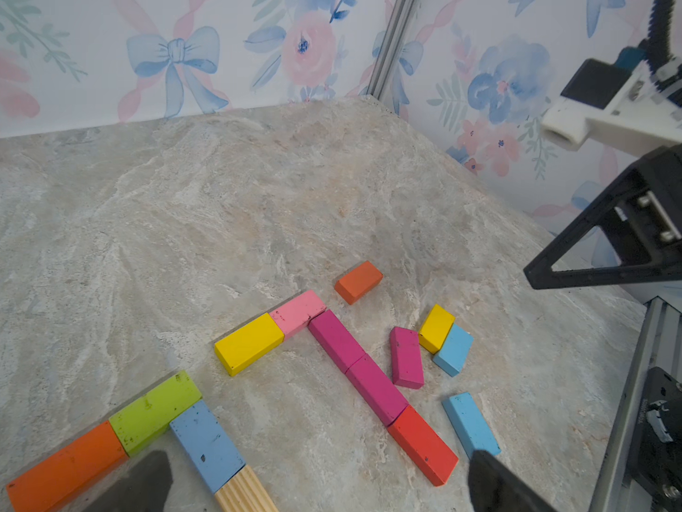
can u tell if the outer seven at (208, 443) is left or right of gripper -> Compared with the jaws, the outer seven at (208, 443) is off to the left.
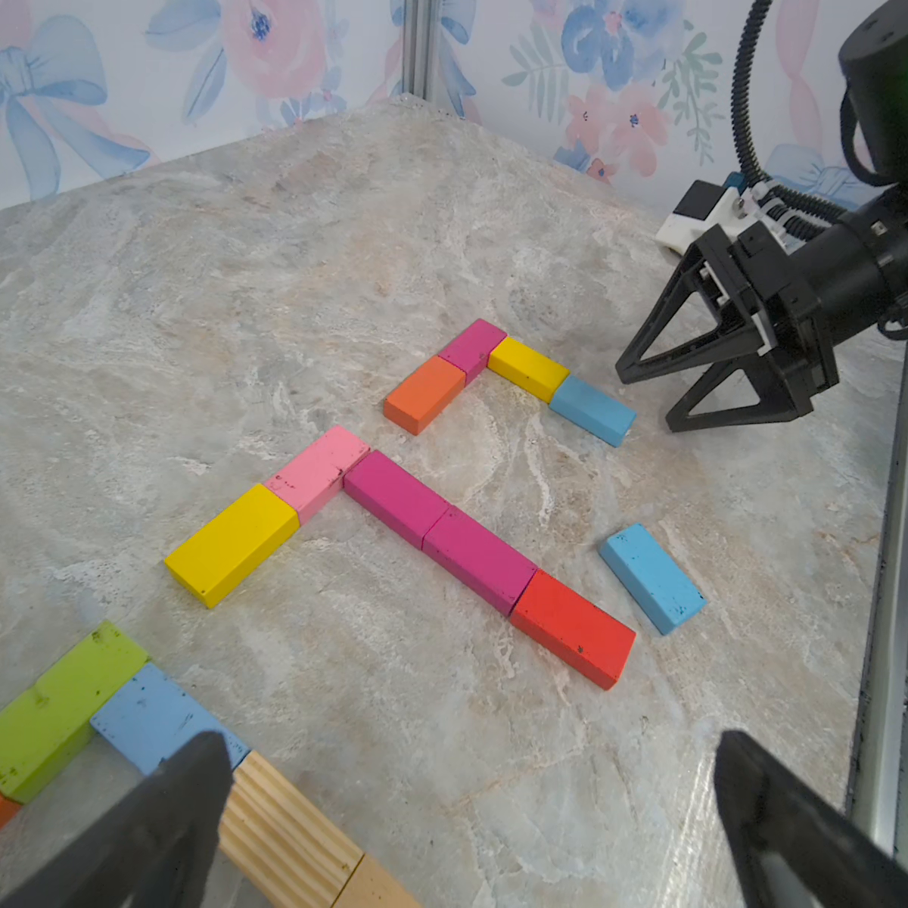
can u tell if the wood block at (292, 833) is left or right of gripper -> Compared with the jaws, the wood block at (292, 833) is off to the left.
